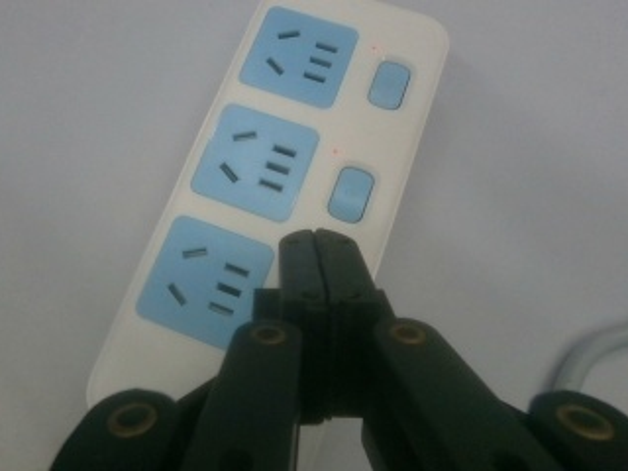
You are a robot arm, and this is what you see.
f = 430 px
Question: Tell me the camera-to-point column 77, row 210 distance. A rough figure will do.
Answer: Maybe 6 in.

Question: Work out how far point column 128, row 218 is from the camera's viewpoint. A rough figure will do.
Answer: Approximately 6 in.

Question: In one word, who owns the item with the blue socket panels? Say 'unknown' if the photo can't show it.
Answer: Unknown

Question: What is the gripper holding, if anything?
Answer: Nothing; its jaws are closed

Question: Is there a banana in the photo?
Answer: No, there isn't

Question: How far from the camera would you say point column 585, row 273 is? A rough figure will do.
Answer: Point column 585, row 273 sits about 7 in away.

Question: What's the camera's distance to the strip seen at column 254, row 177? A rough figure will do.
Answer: Depth: 5 in.

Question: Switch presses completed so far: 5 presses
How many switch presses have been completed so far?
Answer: 5 presses

